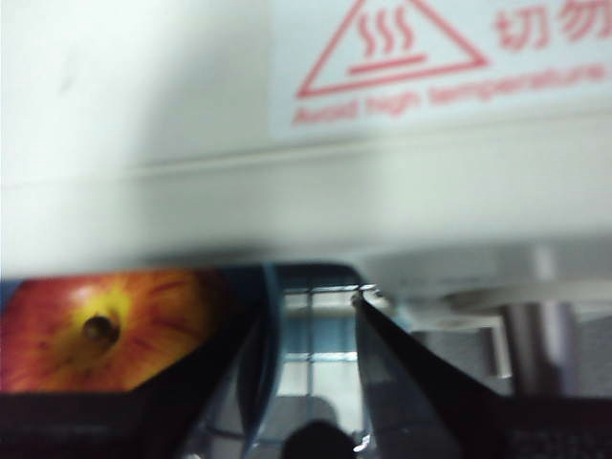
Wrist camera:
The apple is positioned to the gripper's left.
